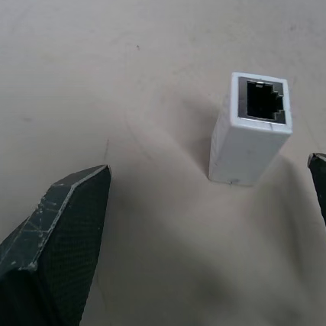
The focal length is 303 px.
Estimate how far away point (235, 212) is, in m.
0.100
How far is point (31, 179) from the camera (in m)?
0.098
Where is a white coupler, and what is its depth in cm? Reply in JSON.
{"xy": [252, 128], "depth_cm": 8.1}
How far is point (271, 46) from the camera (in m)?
0.144
